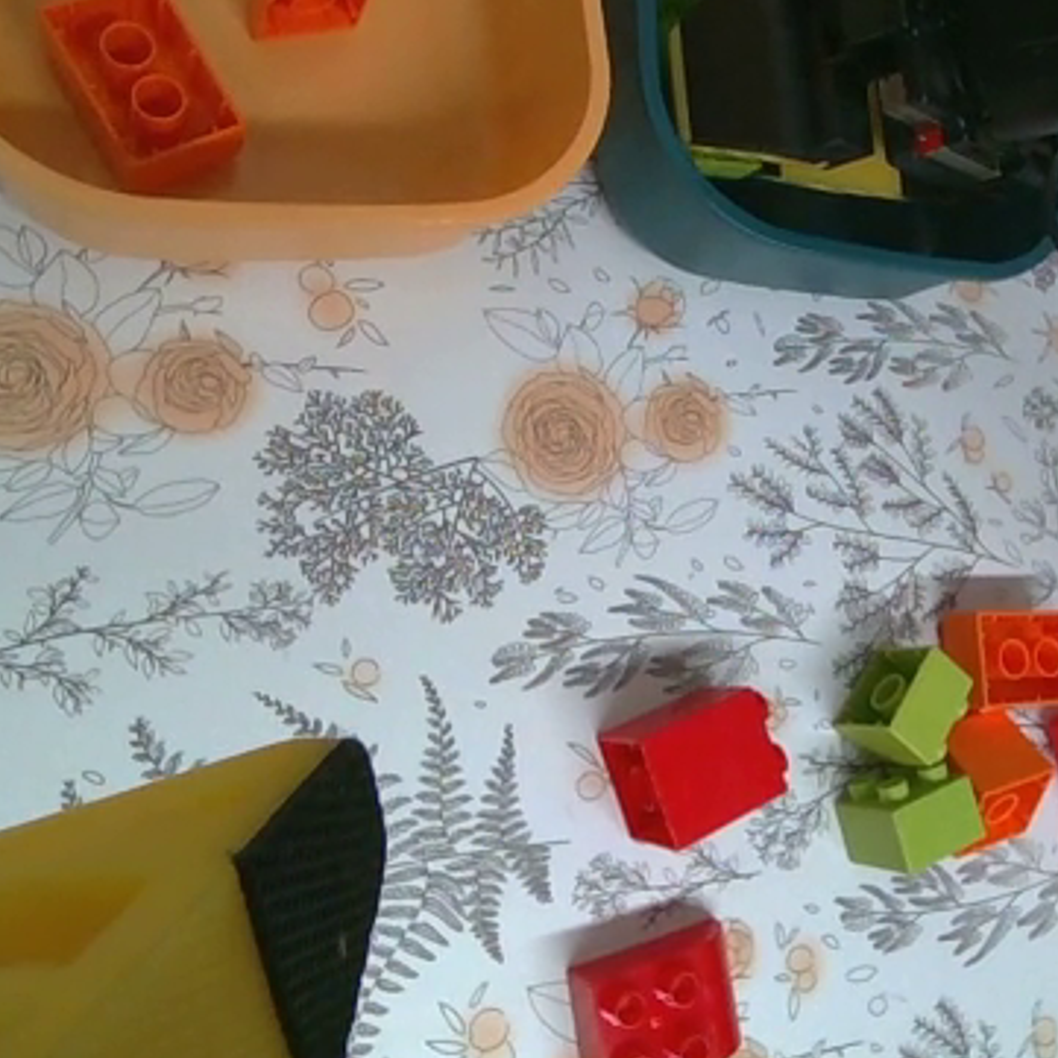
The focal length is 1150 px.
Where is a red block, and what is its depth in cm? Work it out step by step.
Position in the image: (696, 763)
Opposite edges: (619, 801), (766, 735)
Size in pixels = √((766 − 619)² + (801 − 735)²) = 161 px
Physical size ≈ 4.7 cm
Distance from the camera = focal length × physical size / size in pixels = 1150 × 4.7 / 161 = 33.6 cm
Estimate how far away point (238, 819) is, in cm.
7.6
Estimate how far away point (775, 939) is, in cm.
34.4
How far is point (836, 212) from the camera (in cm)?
41.8
